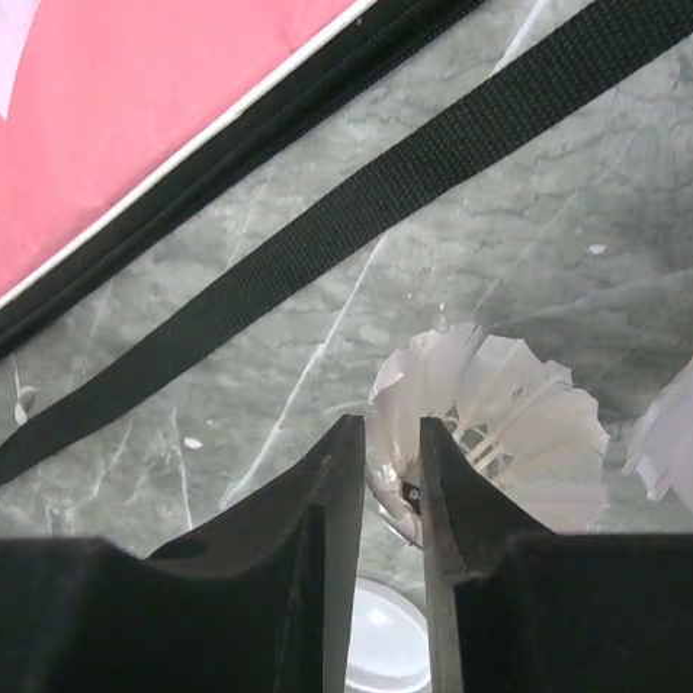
Prompt: Left or right: which lateral move takes the gripper toward the black strap at [621, 32]?
Response: right

Prompt: Will moving the gripper forward by 10 cm undershoot the black strap at [621, 32] at the fingertips?
Response: no

